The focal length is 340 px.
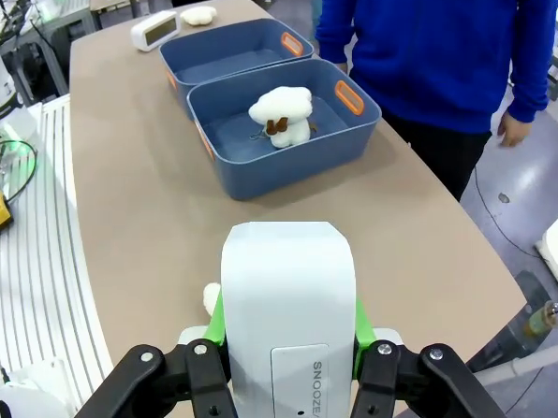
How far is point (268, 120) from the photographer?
51.5 centimetres

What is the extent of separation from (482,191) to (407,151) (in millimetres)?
1362

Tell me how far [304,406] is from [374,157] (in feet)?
1.730

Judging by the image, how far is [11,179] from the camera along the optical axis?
0.712 meters

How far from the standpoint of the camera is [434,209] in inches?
20.83

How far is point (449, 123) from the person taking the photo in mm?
666

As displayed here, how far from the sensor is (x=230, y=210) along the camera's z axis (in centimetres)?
50.8

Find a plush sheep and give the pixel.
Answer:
[212, 297]

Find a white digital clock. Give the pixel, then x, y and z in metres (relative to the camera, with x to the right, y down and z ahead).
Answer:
[286, 277], at (0.003, 0.022, 0.107)

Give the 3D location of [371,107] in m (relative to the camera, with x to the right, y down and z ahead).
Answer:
(0.153, -0.170, 0.534)

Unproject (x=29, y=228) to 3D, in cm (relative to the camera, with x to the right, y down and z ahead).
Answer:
(-57.4, 4.2, 63.3)

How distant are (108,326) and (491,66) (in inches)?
31.38

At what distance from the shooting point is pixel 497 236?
148.2cm

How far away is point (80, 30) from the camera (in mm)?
2050

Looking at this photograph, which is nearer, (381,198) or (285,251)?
(285,251)

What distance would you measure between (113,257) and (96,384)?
0.240 metres

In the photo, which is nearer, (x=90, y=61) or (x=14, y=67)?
(x=90, y=61)

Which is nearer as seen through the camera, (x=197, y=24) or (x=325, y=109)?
(x=325, y=109)

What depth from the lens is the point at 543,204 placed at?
161.0cm
